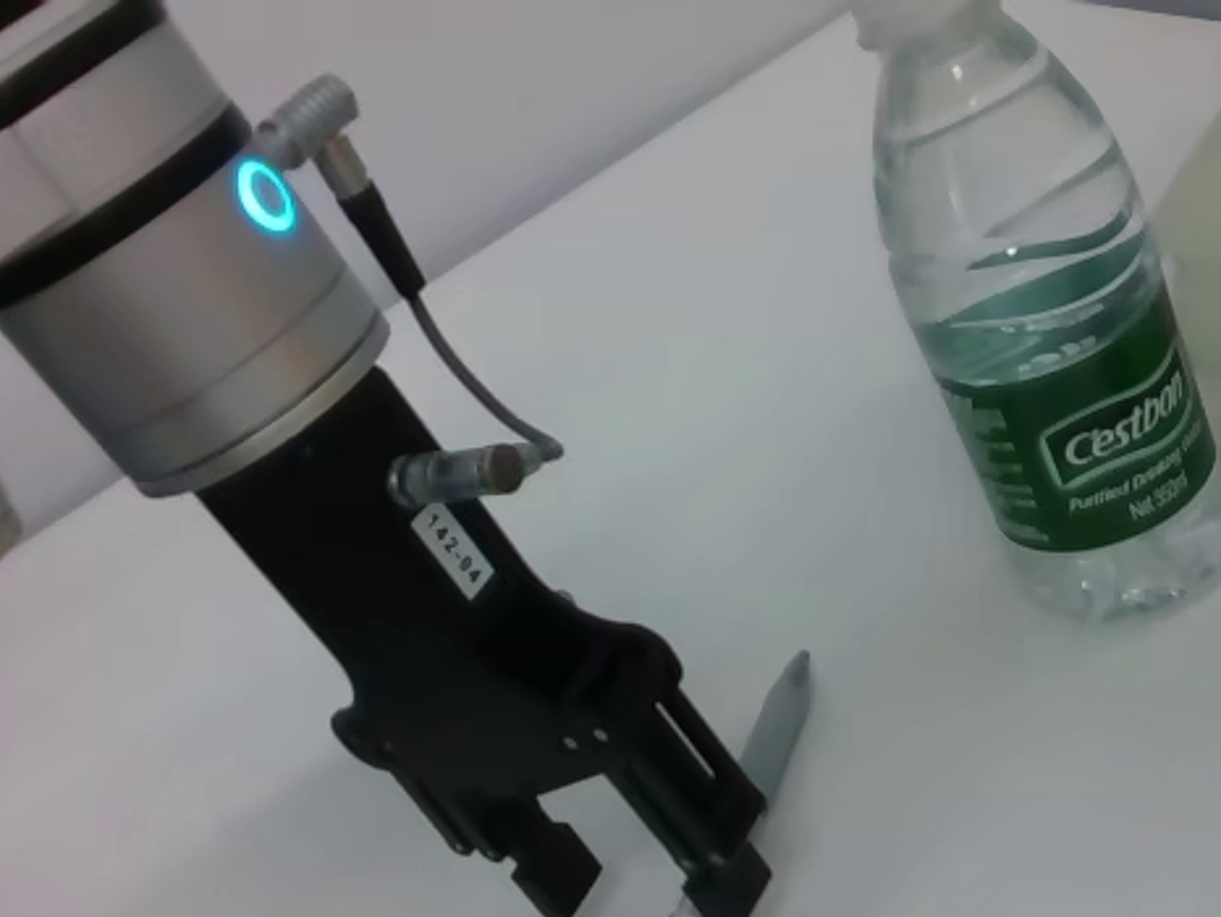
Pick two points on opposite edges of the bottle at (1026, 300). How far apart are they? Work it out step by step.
True span ~ 5.8 cm
Opposite edges: (916, 337), (1159, 256)
Span in pixels = sqrt((1159 - 916)**2 + (337 - 256)**2) = 256 px
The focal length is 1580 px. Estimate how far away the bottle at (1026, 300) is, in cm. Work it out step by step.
Distance from the camera = focal length * true span / span in pixels = 1580 * 5.8 / 256 = 35.8 cm
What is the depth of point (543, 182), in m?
0.856
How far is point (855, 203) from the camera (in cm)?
68.5
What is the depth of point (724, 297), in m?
0.670
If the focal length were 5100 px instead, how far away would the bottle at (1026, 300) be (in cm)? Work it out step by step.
Distance from the camera = focal length * true span / span in pixels = 5100 * 5.8 / 256 = 115.5 cm
